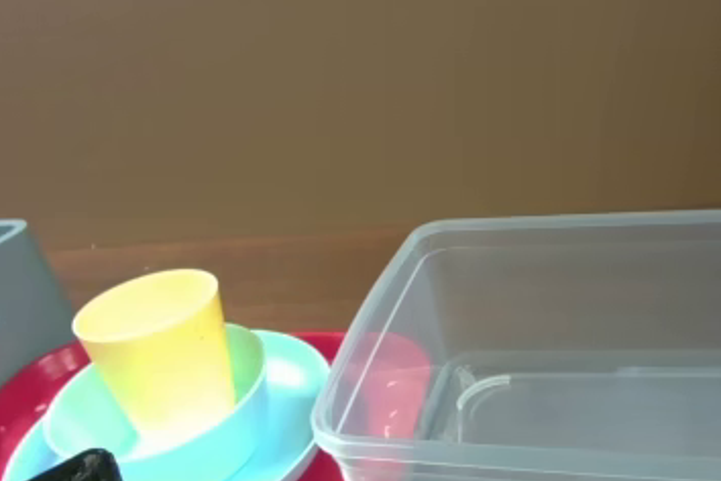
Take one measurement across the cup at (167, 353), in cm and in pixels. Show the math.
Real size ≈ 6.6 cm
Edge pixels: (107, 386), (222, 324)
Size in pixels = √((222 − 107)² + (386 − 324)²) = 131 px
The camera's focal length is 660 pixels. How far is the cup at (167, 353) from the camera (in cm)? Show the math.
Distance from the camera = focal length × real size / size in pixels = 660 × 6.6 / 131 = 33.3 cm
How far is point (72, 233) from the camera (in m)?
0.71
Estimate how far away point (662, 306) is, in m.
0.37
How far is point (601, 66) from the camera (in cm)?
55.1
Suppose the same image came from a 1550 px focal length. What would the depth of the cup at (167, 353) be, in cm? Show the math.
Distance from the camera = focal length × real size / size in pixels = 1550 × 6.6 / 131 = 78.1 cm
